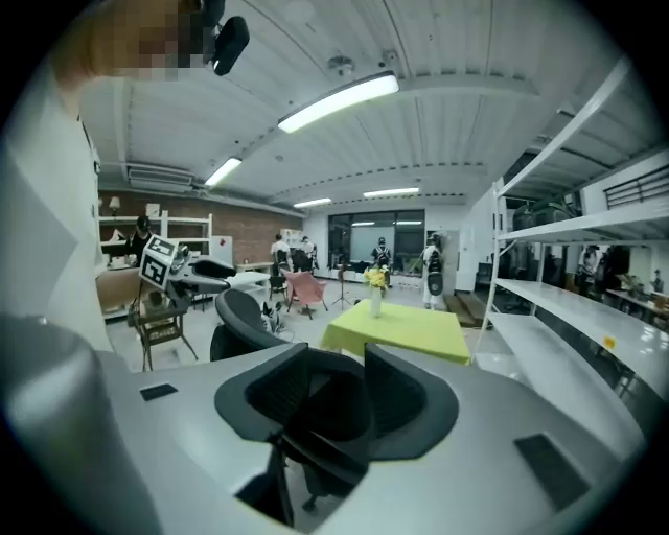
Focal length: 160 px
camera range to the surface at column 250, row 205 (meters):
4.16
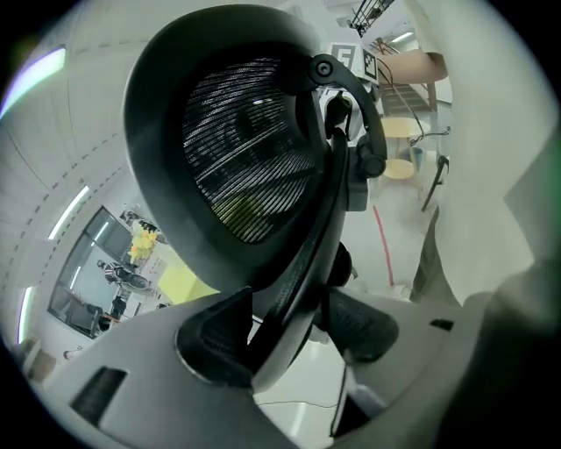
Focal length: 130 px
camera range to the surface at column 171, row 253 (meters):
0.66
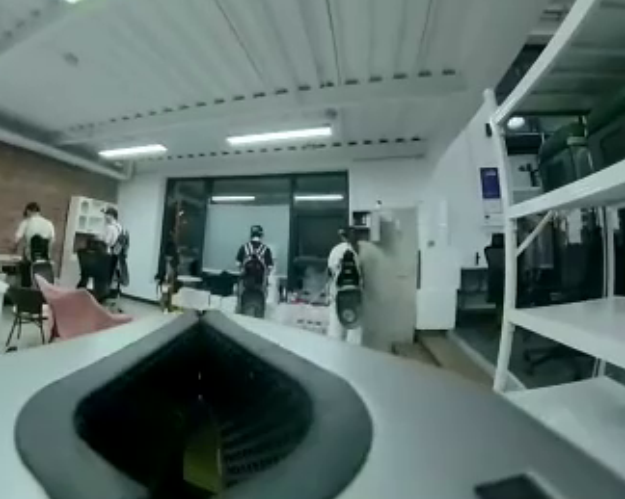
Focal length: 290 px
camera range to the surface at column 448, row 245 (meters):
4.42
